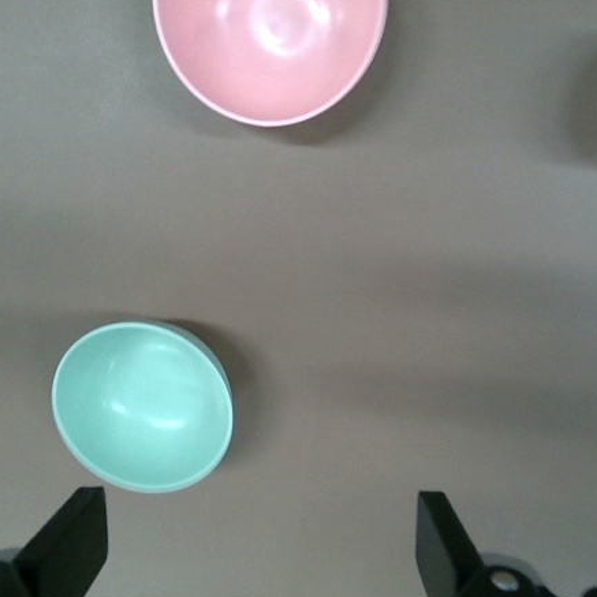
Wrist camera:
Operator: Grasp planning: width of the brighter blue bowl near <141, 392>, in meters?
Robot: 0.134 m
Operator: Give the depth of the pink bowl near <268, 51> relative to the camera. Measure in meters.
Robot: 0.349 m
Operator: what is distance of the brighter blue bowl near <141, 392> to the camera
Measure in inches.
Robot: 17.0 in
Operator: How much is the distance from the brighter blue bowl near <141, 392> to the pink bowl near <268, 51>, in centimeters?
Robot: 27.6 cm
